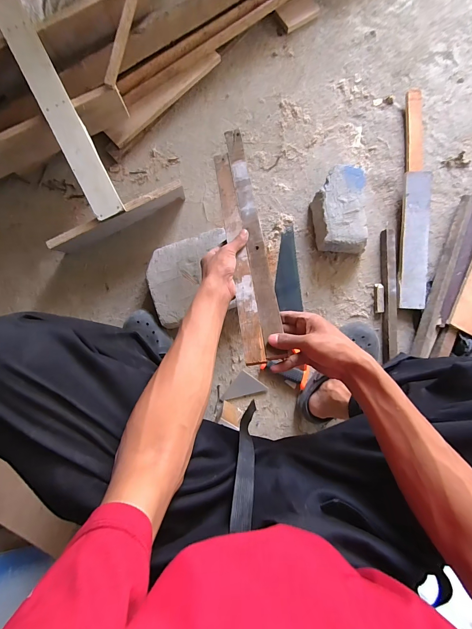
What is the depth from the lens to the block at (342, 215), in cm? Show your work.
Opposite edges: (340, 164), (343, 254)
True size across the line of sight ~ 23.5 cm
Apparent size = sqrt((343 - 340)**2 + (254 - 164)**2) = 90 px
Focal length ~ 290 px
Depth = focal length * true size / apparent size = 290 * 23.5 / 90 = 75.7 cm
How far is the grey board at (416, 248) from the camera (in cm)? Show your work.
Opposite edges: (418, 171), (411, 309)
True size across the line of sight ~ 35.7 cm
Apparent size = sqrt((418 - 411)**2 + (309 - 171)**2) = 138 px
Depth = focal length * true size / apparent size = 290 * 35.7 / 138 = 75.0 cm
